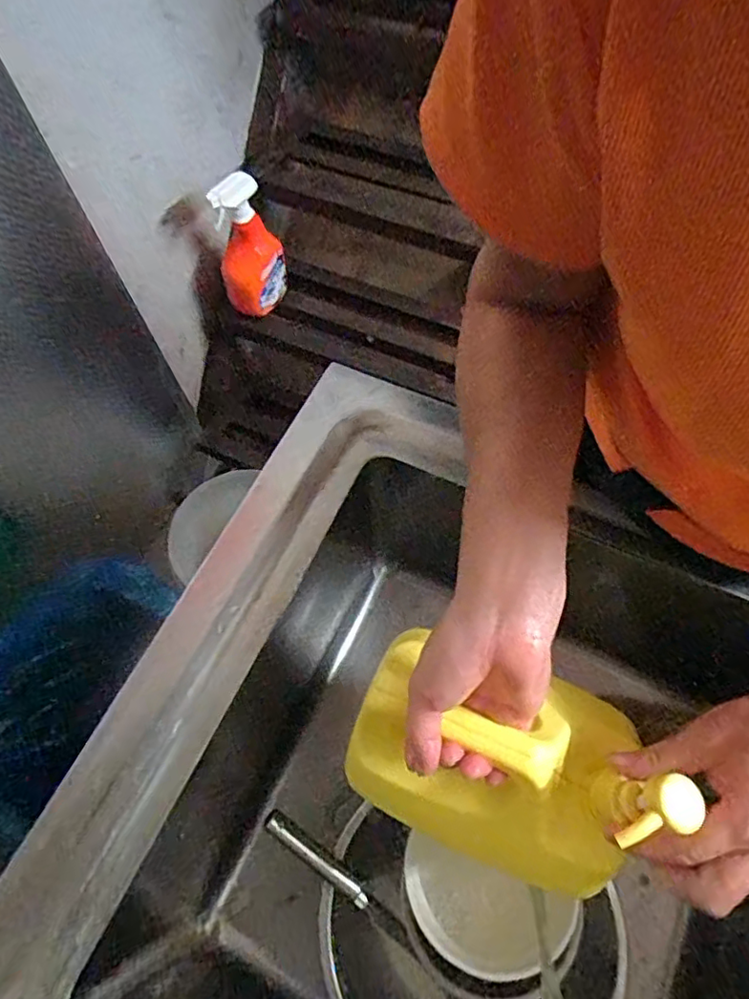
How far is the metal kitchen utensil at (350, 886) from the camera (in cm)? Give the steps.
Edges: (265, 819), (417, 957)
Physical span ≈ 19.2 cm
Span in the image = √((417 − 265)² + (957 − 819)²) = 205 px
Focal length ≈ 600 px
Depth = focal length × physical span / span in the image = 600 × 19.2 / 205 = 56.2 cm
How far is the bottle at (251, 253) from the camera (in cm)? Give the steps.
Edges: (234, 171), (263, 317)
Physical span ≈ 26.3 cm
Span in the image = √((263 − 234)² + (317 − 171)²) = 149 px
Depth = focal length × physical span / span in the image = 600 × 26.3 / 149 = 105.9 cm
